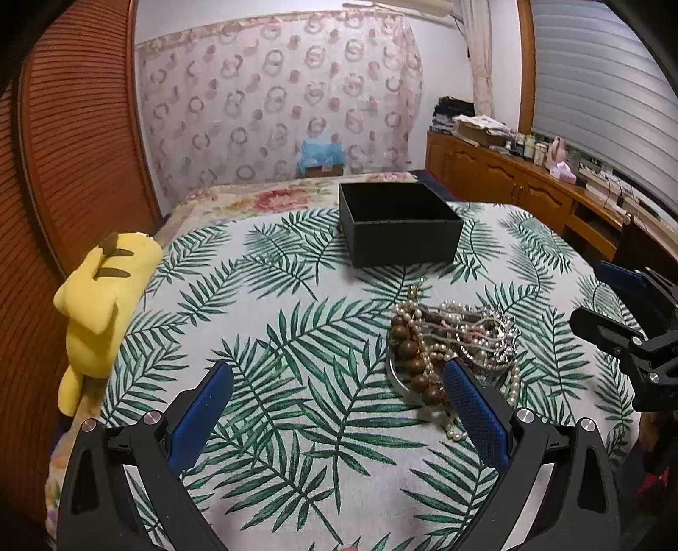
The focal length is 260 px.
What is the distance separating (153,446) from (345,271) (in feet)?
0.828

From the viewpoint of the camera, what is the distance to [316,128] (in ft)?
5.930

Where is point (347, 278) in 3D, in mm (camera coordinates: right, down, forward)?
(9, -11, 278)

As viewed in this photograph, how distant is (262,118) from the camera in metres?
1.645

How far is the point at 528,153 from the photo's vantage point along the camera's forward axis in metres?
1.283

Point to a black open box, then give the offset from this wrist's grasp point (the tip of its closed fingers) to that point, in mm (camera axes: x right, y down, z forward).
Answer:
[398, 225], offset (61, -99, 125)

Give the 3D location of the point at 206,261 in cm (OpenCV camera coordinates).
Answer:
(-17.5, -3.6, 31.1)

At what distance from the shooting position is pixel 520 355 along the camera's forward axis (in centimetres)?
19.2

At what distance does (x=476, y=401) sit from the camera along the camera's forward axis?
0.257ft

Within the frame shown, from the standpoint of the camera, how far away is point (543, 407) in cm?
15.0

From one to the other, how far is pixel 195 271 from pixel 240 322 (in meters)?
0.121

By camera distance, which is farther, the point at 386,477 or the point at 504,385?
the point at 504,385

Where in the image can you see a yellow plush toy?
(102,288)

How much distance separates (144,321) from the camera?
0.230 meters

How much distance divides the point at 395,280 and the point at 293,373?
0.475 ft

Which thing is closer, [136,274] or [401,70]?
[136,274]

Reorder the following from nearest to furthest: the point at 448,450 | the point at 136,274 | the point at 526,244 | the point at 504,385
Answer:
the point at 448,450, the point at 504,385, the point at 526,244, the point at 136,274

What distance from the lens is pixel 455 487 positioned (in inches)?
4.68

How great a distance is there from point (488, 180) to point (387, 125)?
3.181 ft
